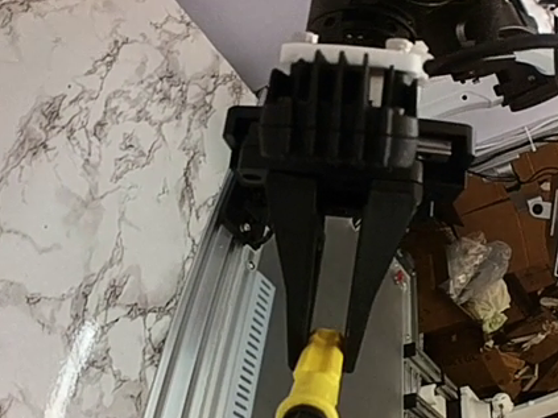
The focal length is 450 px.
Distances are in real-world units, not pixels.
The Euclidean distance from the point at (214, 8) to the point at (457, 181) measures 59 cm.
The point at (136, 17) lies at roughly 53 cm from the camera.
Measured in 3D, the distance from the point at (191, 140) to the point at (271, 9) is 26 cm.
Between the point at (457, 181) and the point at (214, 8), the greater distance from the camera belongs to the point at (214, 8).
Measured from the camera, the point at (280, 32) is 67 cm away.
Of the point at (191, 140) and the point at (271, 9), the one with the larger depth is the point at (271, 9).
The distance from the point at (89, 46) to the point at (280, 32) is 32 cm.
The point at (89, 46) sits 45 cm from the camera.
